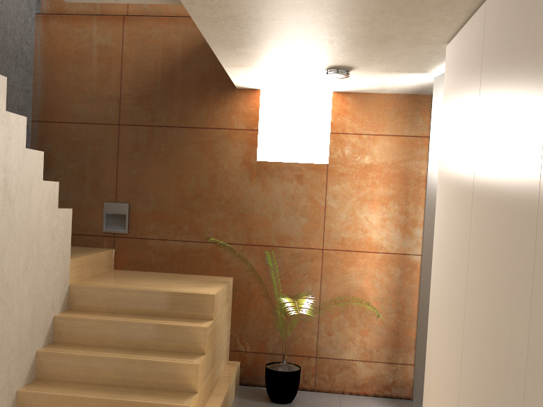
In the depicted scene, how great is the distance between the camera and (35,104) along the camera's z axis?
5.36 metres

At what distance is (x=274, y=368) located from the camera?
4851 mm

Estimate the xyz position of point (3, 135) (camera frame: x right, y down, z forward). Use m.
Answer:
(-1.45, -0.37, 3.30)

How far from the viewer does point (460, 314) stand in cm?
284

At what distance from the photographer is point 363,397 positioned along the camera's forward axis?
16.9ft

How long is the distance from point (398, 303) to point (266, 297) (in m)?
1.10

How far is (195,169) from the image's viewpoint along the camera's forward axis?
528 centimetres

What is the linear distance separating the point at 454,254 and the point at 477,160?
53cm

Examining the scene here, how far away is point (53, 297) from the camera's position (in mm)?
4055

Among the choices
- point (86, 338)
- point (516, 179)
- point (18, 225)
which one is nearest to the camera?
point (516, 179)

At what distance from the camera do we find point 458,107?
3158 mm

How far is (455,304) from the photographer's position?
2957mm

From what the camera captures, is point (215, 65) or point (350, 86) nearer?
point (350, 86)

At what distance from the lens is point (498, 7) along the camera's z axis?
8.44ft

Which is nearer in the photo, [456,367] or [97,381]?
[456,367]

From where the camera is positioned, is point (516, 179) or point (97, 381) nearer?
point (516, 179)

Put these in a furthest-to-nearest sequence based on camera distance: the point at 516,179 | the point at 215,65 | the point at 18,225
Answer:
the point at 215,65, the point at 18,225, the point at 516,179

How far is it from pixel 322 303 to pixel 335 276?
0.84 feet

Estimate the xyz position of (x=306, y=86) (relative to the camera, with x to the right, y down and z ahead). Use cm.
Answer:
(28, -94, 505)

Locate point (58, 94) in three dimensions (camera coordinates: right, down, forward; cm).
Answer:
(-186, -95, 535)

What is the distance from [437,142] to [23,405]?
3104 mm

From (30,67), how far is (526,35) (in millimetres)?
4334

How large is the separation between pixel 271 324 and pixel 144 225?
1.39 m
